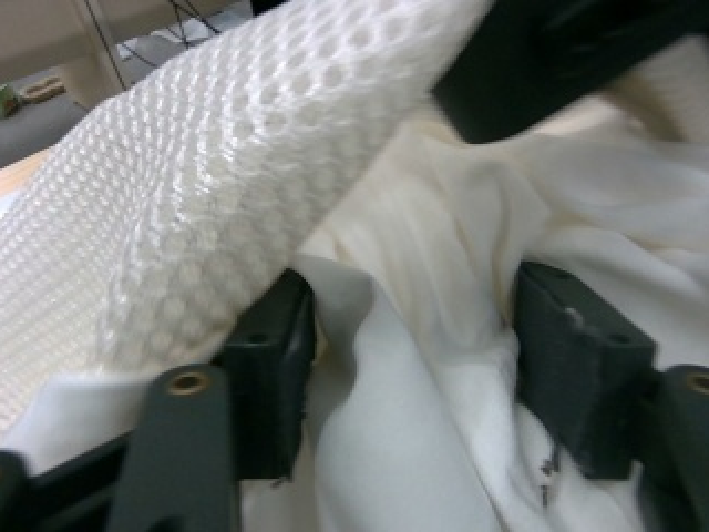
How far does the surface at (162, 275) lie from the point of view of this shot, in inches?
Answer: 2.9
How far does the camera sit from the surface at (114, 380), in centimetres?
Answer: 7.8
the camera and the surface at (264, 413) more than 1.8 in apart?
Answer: Yes.
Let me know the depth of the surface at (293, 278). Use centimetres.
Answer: 9.3
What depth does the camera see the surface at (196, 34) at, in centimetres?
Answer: 171.1
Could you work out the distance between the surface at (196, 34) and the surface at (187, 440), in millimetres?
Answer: 1926
